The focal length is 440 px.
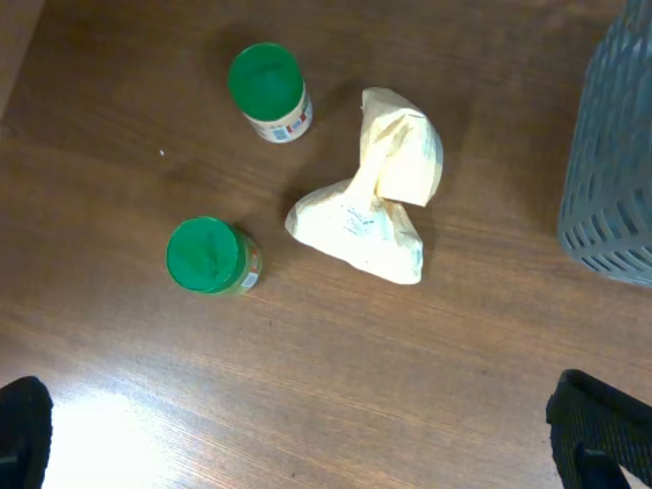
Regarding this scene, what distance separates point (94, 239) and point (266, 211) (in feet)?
0.652

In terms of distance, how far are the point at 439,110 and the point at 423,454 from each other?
338 millimetres

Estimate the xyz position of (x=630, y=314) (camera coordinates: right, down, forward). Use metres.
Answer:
(0.280, 0.064, 0.400)

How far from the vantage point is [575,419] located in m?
0.087

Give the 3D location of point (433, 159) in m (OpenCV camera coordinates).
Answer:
(0.099, -0.078, 0.404)

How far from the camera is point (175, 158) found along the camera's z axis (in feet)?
1.611

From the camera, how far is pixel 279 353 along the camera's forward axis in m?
0.439

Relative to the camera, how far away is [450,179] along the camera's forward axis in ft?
1.458

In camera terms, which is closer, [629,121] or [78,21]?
[629,121]

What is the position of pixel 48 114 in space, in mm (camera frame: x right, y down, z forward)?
(-333, -155, 524)

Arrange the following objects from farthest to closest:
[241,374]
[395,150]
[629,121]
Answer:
[241,374] → [395,150] → [629,121]

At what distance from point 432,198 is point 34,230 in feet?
1.460

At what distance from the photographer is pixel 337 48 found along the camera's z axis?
1.595 feet

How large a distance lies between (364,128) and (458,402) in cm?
26.8

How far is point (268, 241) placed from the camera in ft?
1.510

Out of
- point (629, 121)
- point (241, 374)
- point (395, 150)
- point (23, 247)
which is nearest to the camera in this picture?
point (629, 121)

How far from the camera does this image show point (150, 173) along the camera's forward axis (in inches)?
19.40

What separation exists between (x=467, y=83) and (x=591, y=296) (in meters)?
0.244

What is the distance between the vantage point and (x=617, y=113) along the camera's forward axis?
30.7cm

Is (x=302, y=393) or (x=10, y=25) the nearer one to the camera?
(x=302, y=393)

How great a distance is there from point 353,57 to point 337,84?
36 mm

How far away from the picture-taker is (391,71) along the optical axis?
0.473m

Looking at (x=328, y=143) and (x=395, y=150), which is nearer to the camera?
(x=395, y=150)
